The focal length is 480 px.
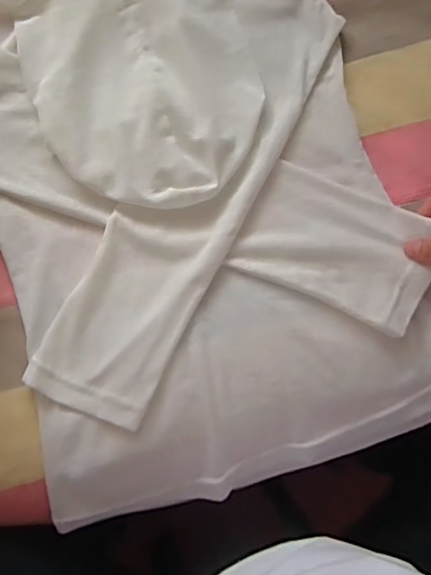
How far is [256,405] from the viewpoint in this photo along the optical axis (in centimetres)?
45.5

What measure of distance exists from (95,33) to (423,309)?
0.410 m

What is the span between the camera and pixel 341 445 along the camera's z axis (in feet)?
1.580

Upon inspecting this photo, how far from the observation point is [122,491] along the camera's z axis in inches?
17.90

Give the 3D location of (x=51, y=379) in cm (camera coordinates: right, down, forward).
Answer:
(-14.6, 7.5, 42.8)

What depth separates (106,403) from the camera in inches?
17.01

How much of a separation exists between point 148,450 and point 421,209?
0.326 metres

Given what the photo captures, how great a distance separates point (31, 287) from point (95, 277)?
2.38 inches

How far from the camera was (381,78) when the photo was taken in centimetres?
48.6

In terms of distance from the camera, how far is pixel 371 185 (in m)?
0.470

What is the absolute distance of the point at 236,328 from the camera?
44.8 cm

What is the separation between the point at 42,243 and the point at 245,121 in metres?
0.228

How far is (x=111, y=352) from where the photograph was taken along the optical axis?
1.424 feet

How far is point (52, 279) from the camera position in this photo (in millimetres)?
440

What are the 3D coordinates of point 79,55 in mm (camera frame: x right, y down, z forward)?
(-138, -236, 445)

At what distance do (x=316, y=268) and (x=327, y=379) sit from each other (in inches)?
3.86

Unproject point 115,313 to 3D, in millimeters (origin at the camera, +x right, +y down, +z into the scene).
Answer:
(-93, 18, 441)

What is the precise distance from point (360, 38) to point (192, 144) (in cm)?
21.4
